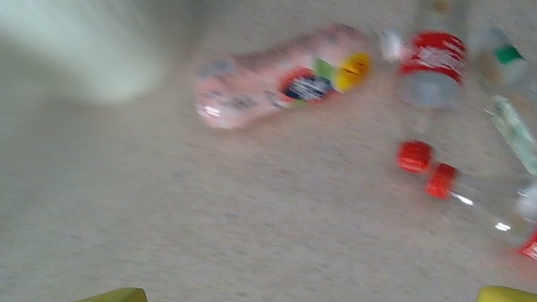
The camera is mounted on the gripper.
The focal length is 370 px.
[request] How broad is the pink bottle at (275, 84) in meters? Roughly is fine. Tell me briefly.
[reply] 0.06 metres
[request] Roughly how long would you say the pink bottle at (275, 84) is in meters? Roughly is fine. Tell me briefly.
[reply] around 0.19 metres
